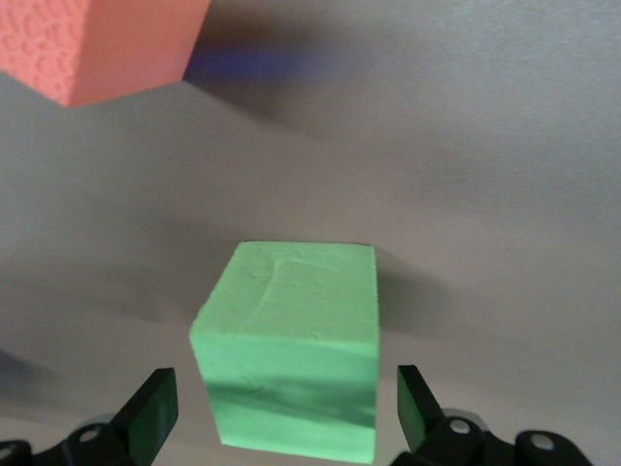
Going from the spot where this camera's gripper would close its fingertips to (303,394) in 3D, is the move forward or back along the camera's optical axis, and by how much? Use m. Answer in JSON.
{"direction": "back", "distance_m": 0.042}

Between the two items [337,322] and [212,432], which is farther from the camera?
[212,432]

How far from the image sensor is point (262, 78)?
0.135 m

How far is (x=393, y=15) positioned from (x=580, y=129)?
0.076 metres

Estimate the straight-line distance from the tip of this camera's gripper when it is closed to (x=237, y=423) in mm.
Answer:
35

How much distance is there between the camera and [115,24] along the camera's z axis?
85 millimetres

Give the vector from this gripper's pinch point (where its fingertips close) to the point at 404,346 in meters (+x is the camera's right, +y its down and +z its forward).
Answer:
(0.056, -0.004, 0.024)

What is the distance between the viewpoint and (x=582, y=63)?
0.393 ft

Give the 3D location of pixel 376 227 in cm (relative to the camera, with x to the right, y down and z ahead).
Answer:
(2.7, -0.3, 15.8)

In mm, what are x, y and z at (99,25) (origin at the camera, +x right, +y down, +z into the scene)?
(-46, -45, 80)

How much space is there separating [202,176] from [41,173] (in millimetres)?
76

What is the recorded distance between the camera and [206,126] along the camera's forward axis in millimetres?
146

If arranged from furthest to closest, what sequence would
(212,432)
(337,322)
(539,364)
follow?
(212,432) > (539,364) > (337,322)

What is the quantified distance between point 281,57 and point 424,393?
0.125 m

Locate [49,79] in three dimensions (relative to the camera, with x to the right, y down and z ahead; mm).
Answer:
(-58, -34, 82)

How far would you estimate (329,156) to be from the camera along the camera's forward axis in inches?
5.74

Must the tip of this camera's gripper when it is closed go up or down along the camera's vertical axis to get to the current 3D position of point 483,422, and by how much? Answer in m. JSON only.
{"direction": "down", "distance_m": 0.045}

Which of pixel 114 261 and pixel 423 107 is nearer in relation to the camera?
pixel 423 107

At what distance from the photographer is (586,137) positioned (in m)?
0.130

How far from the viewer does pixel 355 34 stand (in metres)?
0.124

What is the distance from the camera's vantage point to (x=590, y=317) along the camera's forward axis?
0.165m

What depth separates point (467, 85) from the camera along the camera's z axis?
0.127 metres

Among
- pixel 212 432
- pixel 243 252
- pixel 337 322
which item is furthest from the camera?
pixel 212 432

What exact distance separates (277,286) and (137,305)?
0.334 ft

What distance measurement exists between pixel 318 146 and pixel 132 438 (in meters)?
0.116

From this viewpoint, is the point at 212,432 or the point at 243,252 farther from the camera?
the point at 212,432

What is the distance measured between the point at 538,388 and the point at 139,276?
210 millimetres
